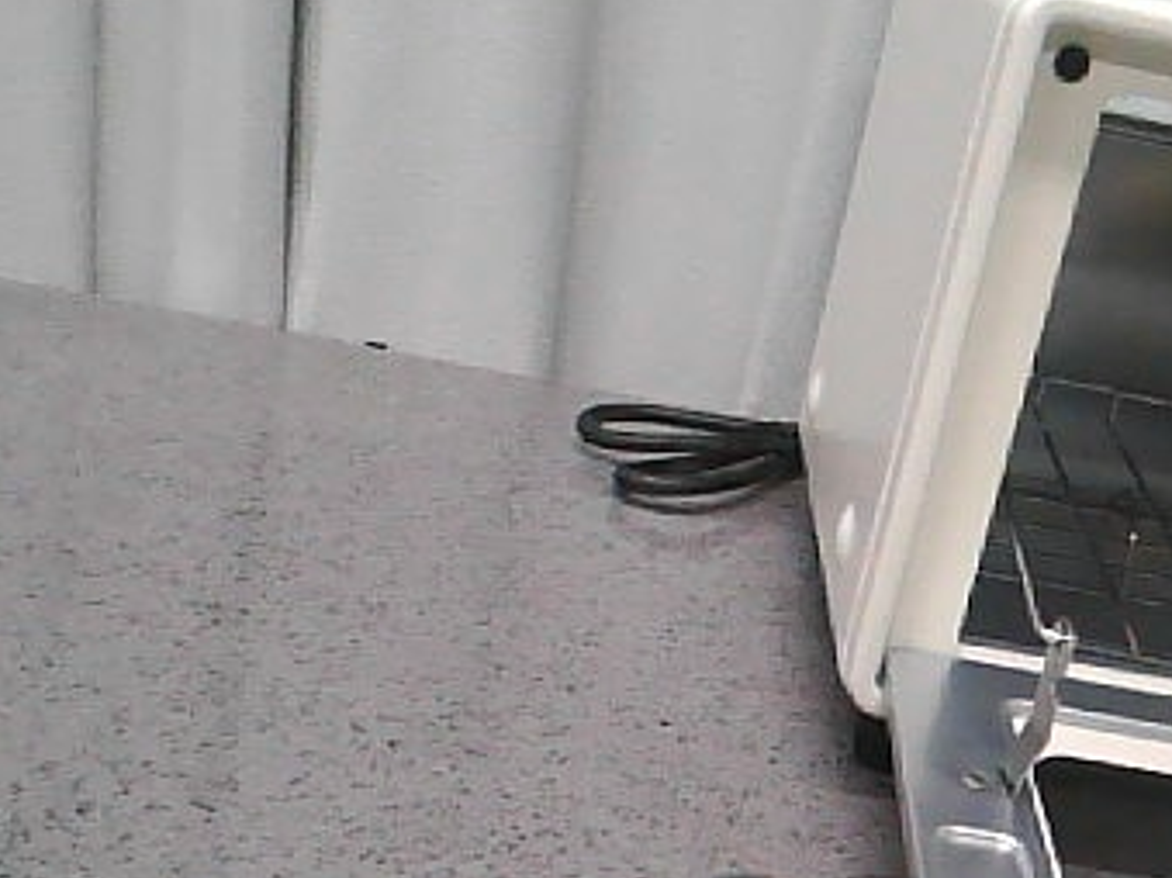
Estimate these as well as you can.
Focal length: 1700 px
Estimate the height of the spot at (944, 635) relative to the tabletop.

Approx. 1.9 inches

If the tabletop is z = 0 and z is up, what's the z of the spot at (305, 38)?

Approx. 4.4 inches

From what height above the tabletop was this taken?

Approx. 8.8 inches

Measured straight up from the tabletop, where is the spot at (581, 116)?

Approx. 4.1 inches

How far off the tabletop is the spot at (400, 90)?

Approx. 4.0 inches

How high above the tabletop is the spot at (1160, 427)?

Approx. 2.2 inches

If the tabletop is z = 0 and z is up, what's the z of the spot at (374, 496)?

Approx. 0.0 inches

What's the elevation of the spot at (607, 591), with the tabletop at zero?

Approx. 0.0 inches

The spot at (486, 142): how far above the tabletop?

Approx. 3.5 inches

